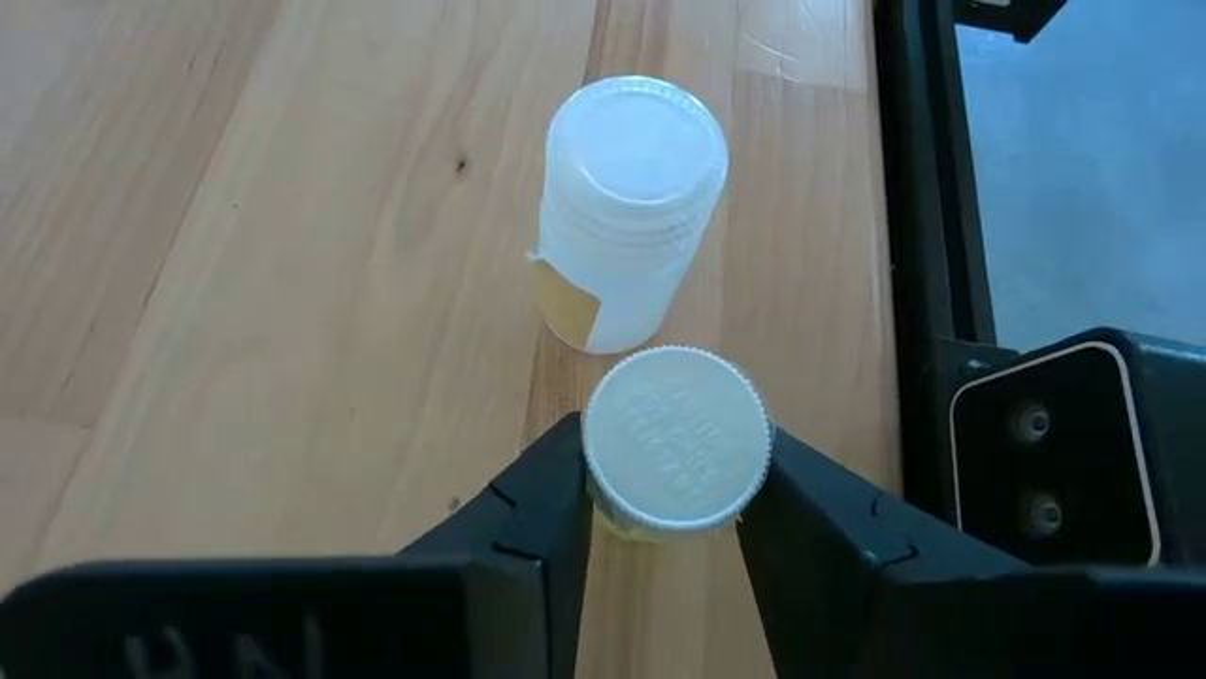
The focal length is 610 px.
[INFO] breadth of the white-capped bottle: 2.7cm
[INFO] estimated depth of the white-capped bottle: 8.7cm
